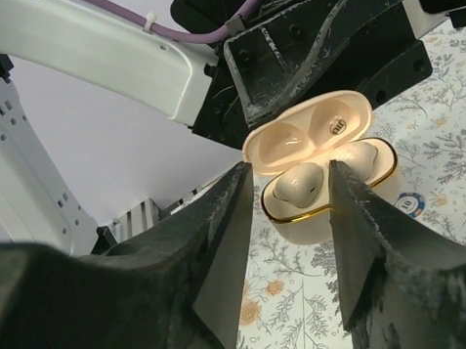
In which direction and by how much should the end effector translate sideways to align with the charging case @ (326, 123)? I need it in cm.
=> right 1.4 centimetres
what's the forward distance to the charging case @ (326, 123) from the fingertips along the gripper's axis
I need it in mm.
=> 22 millimetres
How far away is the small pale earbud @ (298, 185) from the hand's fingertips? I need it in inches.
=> 0.2 inches
